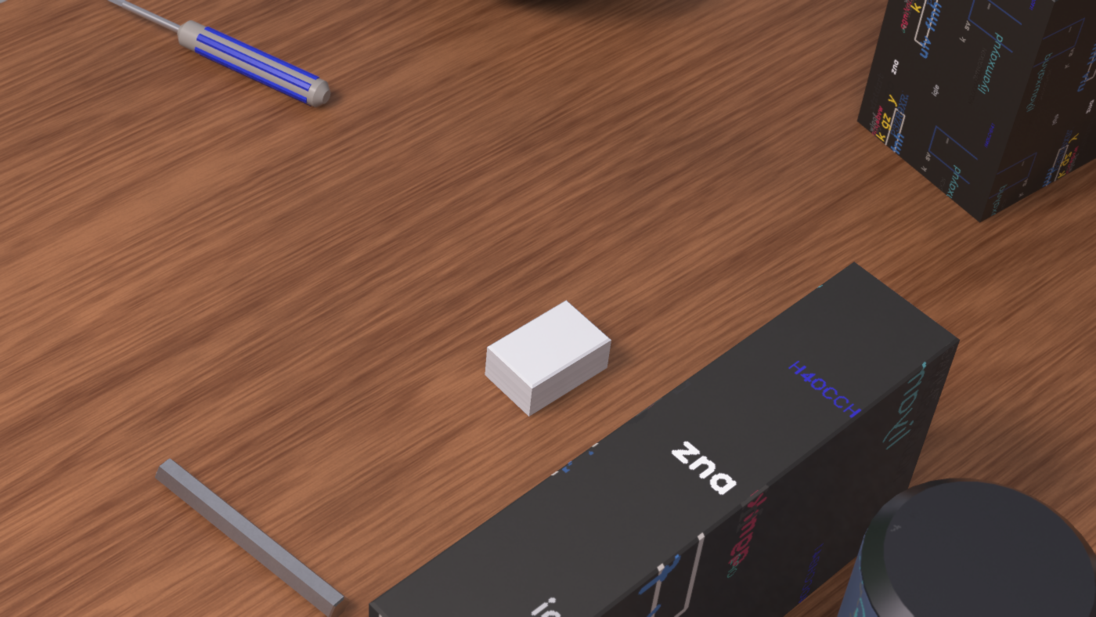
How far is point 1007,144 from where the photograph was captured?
2.124ft

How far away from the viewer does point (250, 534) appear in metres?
0.553

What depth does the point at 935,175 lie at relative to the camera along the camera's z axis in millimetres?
683

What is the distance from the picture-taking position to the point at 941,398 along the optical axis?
61.8 centimetres

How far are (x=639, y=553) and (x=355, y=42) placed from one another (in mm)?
311

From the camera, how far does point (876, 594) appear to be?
1.326 ft

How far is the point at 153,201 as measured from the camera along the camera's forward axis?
0.651 metres

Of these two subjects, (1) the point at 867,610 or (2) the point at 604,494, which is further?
(2) the point at 604,494

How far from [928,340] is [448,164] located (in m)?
0.216

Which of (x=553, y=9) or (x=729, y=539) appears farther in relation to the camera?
(x=553, y=9)

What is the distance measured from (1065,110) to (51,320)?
1.132ft

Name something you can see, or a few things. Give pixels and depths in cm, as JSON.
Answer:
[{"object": "screwdriver", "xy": [242, 58], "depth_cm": 69.0}, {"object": "block", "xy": [547, 358], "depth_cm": 59.7}]

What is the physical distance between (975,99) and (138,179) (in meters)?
0.284

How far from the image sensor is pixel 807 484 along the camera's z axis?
1.644ft

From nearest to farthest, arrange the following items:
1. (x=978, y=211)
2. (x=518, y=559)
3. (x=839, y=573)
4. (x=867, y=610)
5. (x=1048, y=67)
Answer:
(x=867, y=610), (x=518, y=559), (x=839, y=573), (x=1048, y=67), (x=978, y=211)

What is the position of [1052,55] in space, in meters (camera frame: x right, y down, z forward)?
(0.164, -0.082, 0.626)

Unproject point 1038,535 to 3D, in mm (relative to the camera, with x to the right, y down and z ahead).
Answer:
(105, 49, 414)

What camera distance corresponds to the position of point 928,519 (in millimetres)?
415
